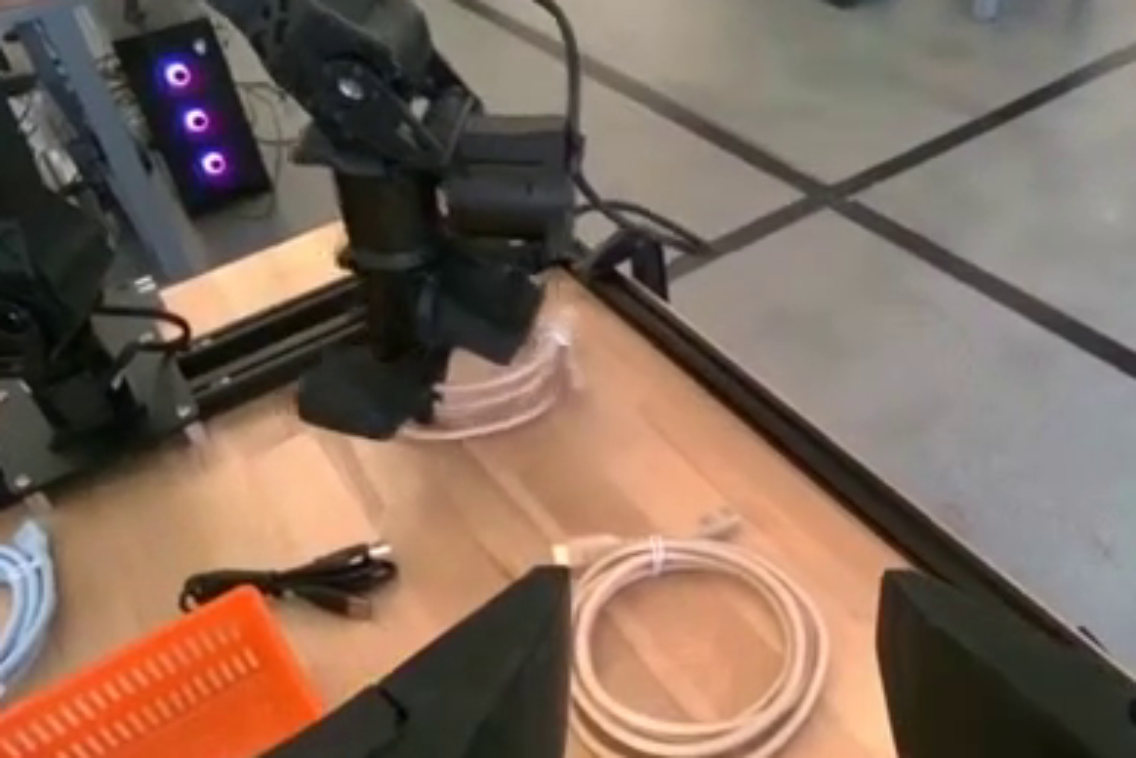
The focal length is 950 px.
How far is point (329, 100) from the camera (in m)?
0.463
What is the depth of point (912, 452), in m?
1.767
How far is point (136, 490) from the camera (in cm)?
64.0
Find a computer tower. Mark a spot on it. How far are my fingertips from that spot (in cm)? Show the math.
Where the fingertips would meet: pixel (736, 607), depth ≈ 10.9 cm
Computer tower: pixel (182, 106), depth ≈ 239.4 cm
Forward = object depth - fingertip depth = 239.4 - 10.9 = 228.5 cm
Right of the fingertips ≈ -118.0 cm
Down from the fingertips ≈ -87.7 cm
Distance = √(forward² + right² + down²) = √(228.5² + (-118.0)² + (-87.7)²) = 271.7 cm
